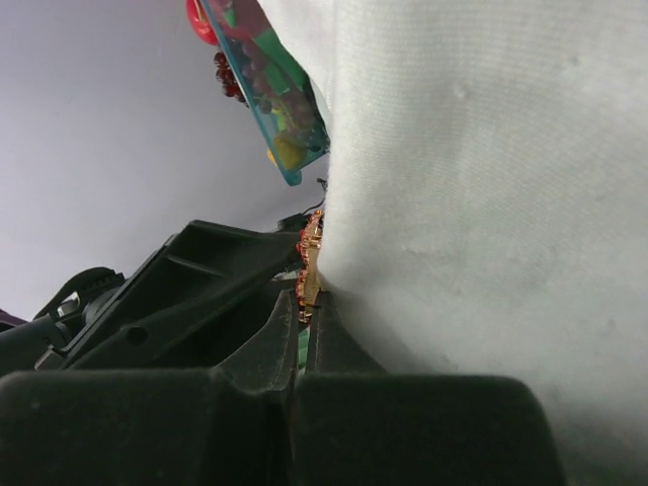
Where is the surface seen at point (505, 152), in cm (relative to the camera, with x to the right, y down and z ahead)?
(3.8, -2.0, 8.4)

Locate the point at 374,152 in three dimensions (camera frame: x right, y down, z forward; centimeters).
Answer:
(1.3, -2.5, 10.5)

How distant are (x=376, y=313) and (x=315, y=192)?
0.860m

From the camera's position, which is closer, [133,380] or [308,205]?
[133,380]

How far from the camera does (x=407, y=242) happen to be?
11.6 centimetres

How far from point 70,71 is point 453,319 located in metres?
0.762

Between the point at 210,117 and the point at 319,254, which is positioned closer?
the point at 319,254

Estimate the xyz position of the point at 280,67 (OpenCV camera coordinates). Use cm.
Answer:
(-5.7, -22.2, 49.4)

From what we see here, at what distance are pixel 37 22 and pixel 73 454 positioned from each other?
77.5cm

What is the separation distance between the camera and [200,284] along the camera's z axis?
183 millimetres

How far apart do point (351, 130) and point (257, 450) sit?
0.267 ft

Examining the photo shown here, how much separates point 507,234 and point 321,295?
0.065 meters

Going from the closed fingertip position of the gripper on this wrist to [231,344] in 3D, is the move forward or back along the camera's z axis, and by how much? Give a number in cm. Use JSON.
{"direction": "forward", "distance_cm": 4.7}

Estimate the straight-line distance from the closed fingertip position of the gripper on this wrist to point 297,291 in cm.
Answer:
1.2

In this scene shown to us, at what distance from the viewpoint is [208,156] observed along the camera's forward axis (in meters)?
0.825

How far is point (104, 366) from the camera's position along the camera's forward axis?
158 mm

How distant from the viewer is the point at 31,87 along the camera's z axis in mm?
641

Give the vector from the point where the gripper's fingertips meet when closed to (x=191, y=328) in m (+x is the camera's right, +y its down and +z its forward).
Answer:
(-0.050, 0.015, 0.016)

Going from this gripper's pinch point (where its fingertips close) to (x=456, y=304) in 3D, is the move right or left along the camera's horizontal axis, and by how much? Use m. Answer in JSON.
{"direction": "right", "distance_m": 0.043}

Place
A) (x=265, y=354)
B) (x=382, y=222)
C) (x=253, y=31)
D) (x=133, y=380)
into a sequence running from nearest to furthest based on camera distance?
(x=133, y=380)
(x=265, y=354)
(x=382, y=222)
(x=253, y=31)

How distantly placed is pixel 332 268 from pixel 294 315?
3.0cm

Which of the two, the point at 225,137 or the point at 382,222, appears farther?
the point at 225,137

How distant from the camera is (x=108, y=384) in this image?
33 millimetres

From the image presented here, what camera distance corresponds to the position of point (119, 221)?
839mm

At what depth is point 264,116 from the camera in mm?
532

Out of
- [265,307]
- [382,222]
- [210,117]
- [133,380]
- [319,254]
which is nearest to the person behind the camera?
[133,380]

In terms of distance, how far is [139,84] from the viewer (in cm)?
68.6
